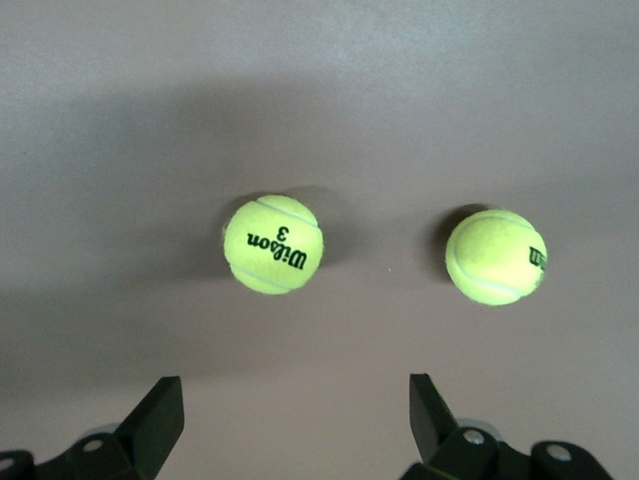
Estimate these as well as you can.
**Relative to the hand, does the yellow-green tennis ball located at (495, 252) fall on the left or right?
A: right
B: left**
A

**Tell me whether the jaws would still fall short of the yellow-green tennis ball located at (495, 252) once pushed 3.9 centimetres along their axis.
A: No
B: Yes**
B

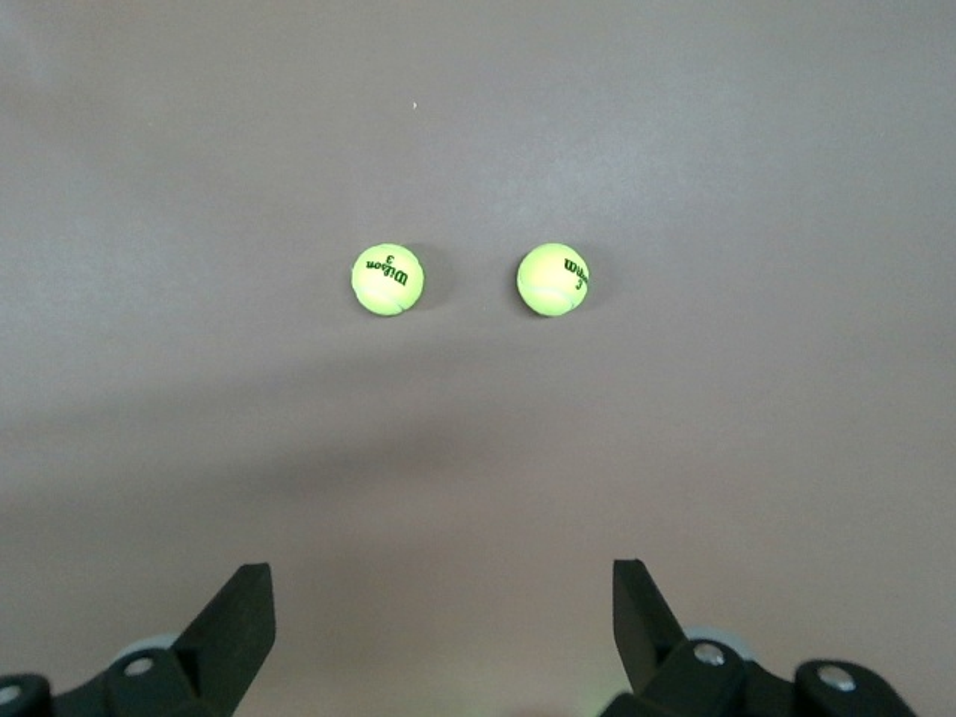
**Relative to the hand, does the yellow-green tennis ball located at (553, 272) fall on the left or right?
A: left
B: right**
B

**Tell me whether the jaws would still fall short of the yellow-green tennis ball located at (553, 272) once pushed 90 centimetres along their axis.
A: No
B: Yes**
A

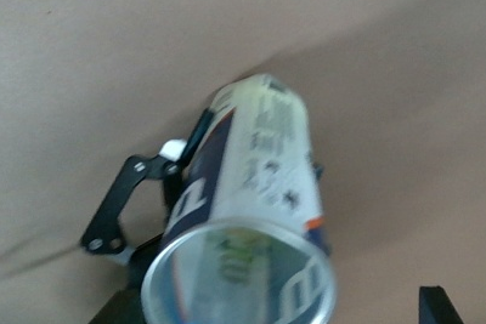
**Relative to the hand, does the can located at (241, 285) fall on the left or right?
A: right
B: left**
B

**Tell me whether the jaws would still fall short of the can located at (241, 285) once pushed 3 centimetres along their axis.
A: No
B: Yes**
B

